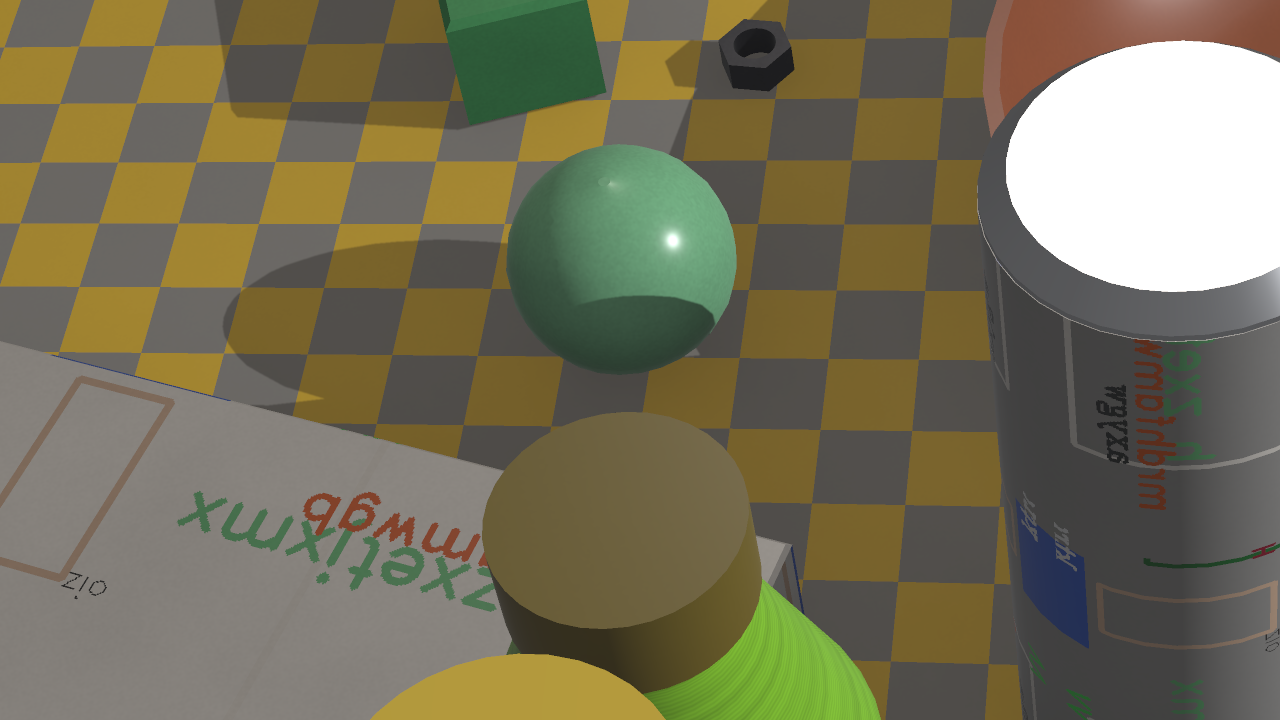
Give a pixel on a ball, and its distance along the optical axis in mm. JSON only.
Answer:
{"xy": [621, 259], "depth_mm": 553}

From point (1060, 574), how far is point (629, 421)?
117mm

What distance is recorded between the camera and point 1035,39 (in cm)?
58.3

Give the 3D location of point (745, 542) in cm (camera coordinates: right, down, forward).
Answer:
(1.2, 2.0, 35.0)

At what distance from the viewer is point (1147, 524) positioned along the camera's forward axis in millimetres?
437

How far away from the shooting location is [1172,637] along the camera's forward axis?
0.46 meters

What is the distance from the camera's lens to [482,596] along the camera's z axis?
52.2 cm

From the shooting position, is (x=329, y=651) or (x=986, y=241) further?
(x=329, y=651)

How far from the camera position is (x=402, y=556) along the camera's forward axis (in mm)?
529

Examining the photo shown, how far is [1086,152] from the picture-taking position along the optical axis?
1.383 feet

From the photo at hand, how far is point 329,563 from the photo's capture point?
531 mm

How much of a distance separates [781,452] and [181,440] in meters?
0.11

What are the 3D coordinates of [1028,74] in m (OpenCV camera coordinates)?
(0.071, -0.052, 0.578)

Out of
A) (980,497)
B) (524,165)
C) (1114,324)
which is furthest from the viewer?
(524,165)

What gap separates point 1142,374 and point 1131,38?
0.653 feet

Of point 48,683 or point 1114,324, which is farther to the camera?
point 48,683

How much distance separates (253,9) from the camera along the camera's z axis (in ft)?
2.17

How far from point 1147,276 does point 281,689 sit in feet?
0.58
